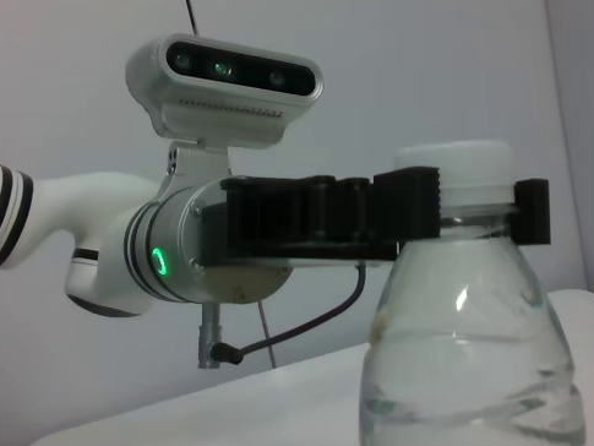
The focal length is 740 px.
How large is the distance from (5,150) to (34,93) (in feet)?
0.196

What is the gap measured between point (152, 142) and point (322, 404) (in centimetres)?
29.9

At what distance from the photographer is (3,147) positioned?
0.701 metres

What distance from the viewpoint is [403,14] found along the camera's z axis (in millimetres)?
756

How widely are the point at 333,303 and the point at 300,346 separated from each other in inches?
2.30

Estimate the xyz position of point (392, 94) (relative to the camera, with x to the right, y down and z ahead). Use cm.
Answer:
(10.0, -13.3, 76.9)

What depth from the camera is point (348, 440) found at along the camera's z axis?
593mm

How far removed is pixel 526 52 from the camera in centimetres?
78.7

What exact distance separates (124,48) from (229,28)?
4.06 inches

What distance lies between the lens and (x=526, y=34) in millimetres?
784

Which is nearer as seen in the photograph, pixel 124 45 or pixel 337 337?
pixel 124 45

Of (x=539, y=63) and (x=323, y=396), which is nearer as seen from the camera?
(x=323, y=396)

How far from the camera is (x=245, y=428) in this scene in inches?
25.74

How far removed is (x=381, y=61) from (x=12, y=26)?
14.02 inches

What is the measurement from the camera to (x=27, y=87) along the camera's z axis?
69.7cm

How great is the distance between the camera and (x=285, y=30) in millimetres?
738

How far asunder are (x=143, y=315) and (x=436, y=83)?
386mm

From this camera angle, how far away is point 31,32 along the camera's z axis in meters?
0.691

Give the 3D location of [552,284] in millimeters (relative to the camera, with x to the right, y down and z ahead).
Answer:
(290, 70, 845)

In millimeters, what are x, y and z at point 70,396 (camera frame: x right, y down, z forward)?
(-226, 173, 751)
